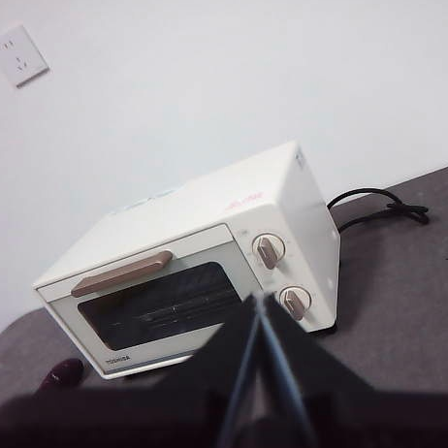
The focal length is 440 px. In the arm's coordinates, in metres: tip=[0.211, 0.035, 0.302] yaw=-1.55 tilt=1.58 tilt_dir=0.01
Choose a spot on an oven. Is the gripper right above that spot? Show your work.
Oven: pixel (203, 273)
Where the gripper would land: below the image
Error right in the image ≈ -0.131 m
Error up in the image ≈ 0.354 m
Image right, in the arm's axes = (cos(yaw), sin(yaw)) = (cos(-1.55), sin(-1.55)) = (0.021, -1.000)
Image up, in the arm's axes = (-sin(yaw), cos(yaw)) = (1.000, 0.021)
Move = error right · image right + error up · image up = -0.131 · (0.021, -1.000) + 0.354 · (1.000, 0.021) = (0.351, 0.138) m
New position = tip + move = (0.211, 0.035) + (0.351, 0.138) = (0.562, 0.173) m
Distance to move = √(0.351² + 0.138²) = 0.377 m
Lined up (within 0.02 m)? 0.377 ≥ 0.02, so no
